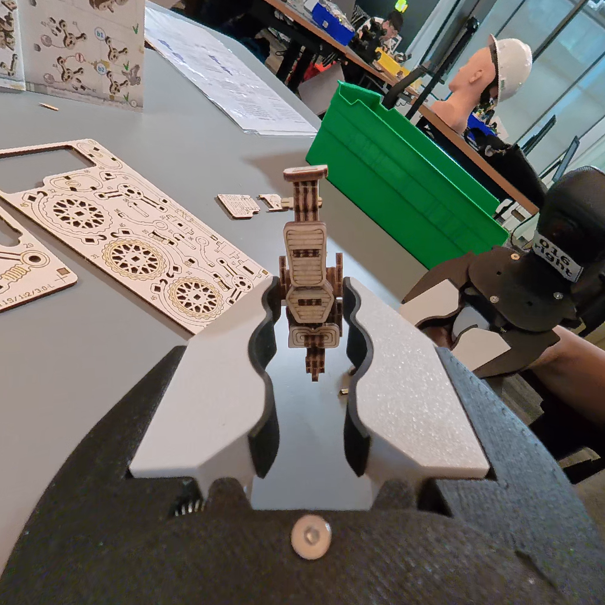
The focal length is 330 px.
The distance from the surface at 374,282 to the surface at 25,261 is 280 mm.
The camera sees the surface at 136,575 at a depth of 46 mm.
The segment joining the surface at 436,47 and the surface at 290,55 has a length of 2211 mm.
From the look of it, the surface at 186,51 is 491 mm from the camera.
Measured from the camera, the closer of the surface at 25,261 and the surface at 436,47 is the surface at 25,261.
